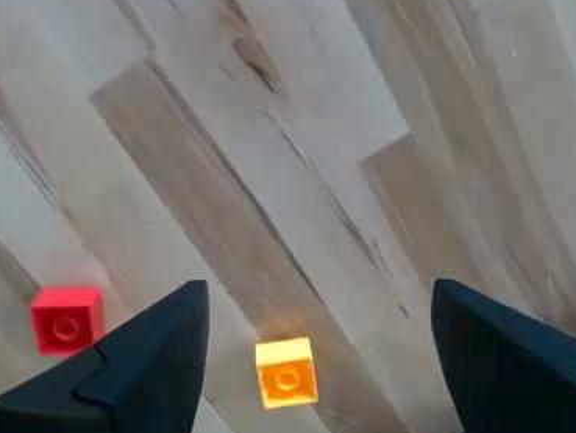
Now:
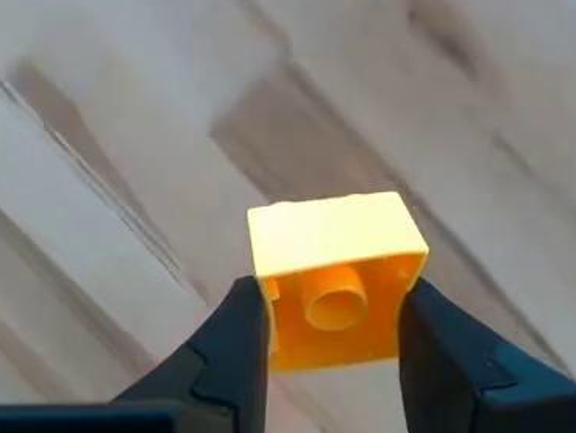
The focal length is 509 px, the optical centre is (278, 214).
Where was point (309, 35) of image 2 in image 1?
[168, 44]
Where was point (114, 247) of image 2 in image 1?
[0, 173]
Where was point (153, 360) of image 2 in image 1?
[20, 267]
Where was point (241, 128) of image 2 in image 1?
[112, 99]
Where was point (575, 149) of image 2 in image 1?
[327, 147]
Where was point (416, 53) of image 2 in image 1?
[235, 69]
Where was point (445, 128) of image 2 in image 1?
[250, 121]
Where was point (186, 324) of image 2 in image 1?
[52, 240]
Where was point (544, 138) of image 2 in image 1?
[309, 137]
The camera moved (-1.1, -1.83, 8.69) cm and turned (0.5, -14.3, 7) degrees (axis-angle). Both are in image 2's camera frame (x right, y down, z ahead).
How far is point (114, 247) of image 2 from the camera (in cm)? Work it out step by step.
Same point in image 1: (0, 173)
Lens distortion: small
Corrected for the turn = (0, 173) rotated by (-0.5, 14.3, -7) degrees = (145, 205)
Shift in y = 205 - 247 = -42 px
Pixels from centre = 205 - 214 = -9 px
Depth = (focal length * move down - pixels from centre * move ahead) / shift = (509 * (-1.83) - (-9) * 8.69) / (-42) = (-931.47 - (-78.21)) / (-42) = -853.26 / (-42) = 20.3 cm
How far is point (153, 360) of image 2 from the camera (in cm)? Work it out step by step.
Same point in image 1: (20, 267)
Lens distortion: small
Corrected for the turn = (20, 267) rotated by (-0.5, 14.3, -7) degrees = (172, 288)
Shift in y = 288 - 360 = -72 px
Pixels from centre = 288 - 214 = 74 px
Depth = (focal length * move down - pixels from centre * move ahead) / shift = (509 * (-1.83) - 74 * 8.69) / (-72) = (-931.47 - 643.06) / (-72) = -1574.53 / (-72) = 21.9 cm
